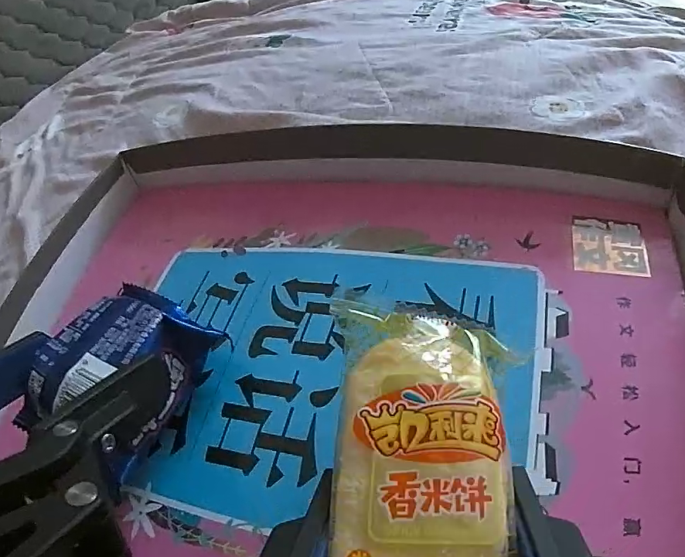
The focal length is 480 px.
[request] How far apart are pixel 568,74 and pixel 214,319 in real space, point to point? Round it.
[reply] 0.26 m
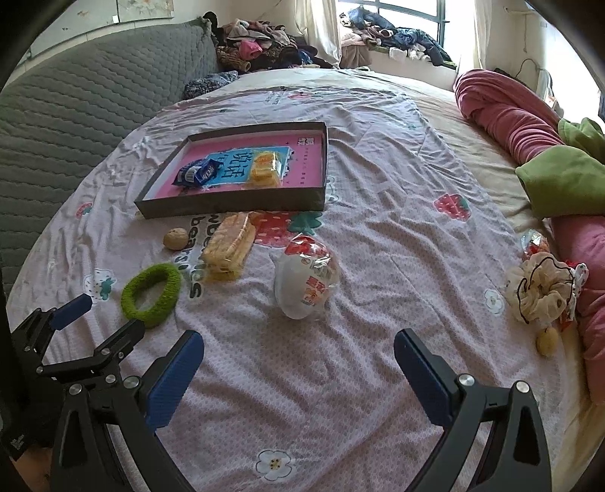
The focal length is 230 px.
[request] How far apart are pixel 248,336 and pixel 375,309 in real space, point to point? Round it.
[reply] 0.11 m
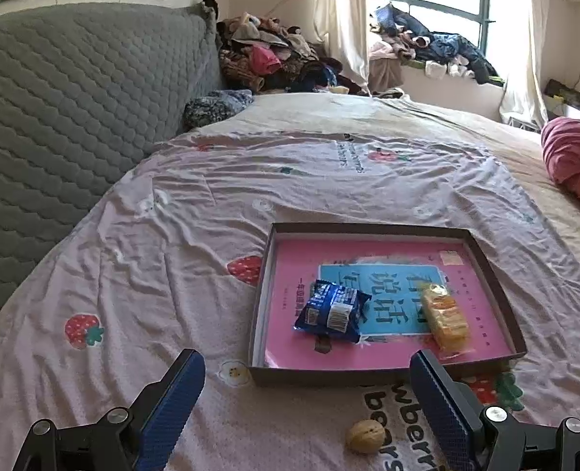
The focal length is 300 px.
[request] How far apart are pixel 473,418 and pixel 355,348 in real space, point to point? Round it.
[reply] 0.24 m
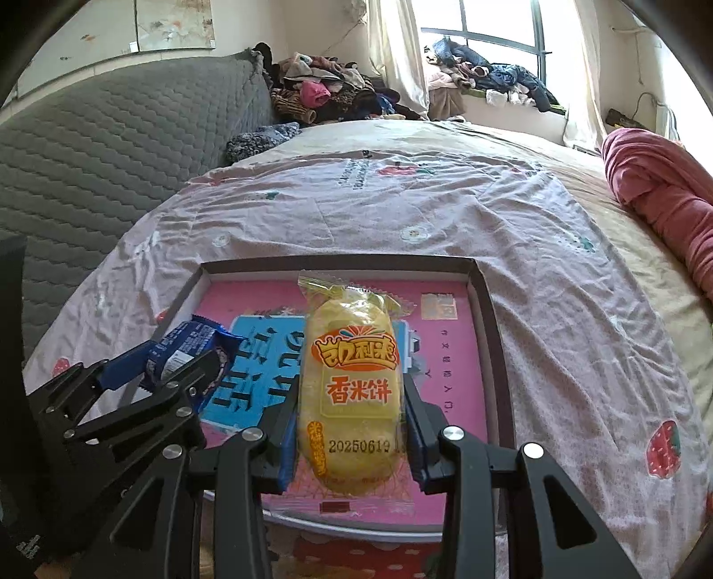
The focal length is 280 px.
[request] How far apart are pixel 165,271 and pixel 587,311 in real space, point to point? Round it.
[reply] 0.54 m
